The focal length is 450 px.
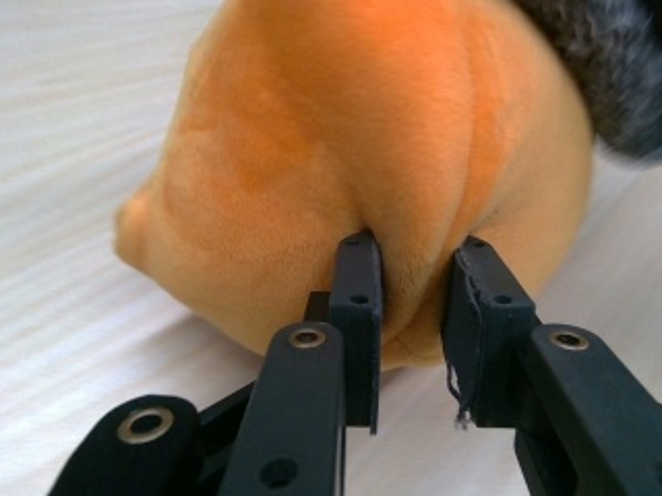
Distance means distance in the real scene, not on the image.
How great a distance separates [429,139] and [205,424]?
6.7 centimetres

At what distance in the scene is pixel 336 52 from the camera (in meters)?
0.11

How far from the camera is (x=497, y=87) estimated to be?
0.11 m

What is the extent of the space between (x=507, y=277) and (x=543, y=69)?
68 millimetres

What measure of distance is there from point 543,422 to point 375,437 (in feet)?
0.29

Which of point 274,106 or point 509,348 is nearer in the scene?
point 509,348

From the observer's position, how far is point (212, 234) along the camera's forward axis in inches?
4.54

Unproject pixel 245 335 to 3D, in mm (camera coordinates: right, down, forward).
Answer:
(-23, 24, 123)

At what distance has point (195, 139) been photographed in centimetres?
11.2

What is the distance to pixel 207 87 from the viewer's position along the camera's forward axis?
0.11 metres

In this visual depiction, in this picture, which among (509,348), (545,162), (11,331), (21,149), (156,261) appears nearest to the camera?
(509,348)

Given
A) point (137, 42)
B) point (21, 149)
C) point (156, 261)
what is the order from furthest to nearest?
point (137, 42)
point (21, 149)
point (156, 261)

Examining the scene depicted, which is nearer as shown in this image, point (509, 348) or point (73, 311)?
point (509, 348)

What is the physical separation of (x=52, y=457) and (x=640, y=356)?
215mm

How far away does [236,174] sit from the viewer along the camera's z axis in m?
0.12

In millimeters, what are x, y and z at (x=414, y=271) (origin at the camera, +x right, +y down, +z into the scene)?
(18, 5, 96)

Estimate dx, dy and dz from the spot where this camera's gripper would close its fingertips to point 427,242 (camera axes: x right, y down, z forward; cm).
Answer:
(0.0, -0.9, -2.0)

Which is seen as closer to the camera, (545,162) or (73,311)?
(545,162)

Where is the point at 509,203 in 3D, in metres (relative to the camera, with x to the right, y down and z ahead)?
(0.044, -0.011, 0.106)

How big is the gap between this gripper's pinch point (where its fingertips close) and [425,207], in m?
0.03

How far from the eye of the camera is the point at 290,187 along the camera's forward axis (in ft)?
0.33

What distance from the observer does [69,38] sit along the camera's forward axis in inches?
10.79

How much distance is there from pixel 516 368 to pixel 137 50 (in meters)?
0.29

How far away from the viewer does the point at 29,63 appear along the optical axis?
25.2 centimetres

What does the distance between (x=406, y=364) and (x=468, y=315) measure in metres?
0.04

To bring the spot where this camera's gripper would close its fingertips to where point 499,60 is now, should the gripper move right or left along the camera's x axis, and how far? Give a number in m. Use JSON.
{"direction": "right", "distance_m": 0.021}

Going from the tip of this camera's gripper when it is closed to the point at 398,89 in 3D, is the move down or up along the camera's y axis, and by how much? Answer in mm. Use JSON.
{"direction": "up", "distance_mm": 44}
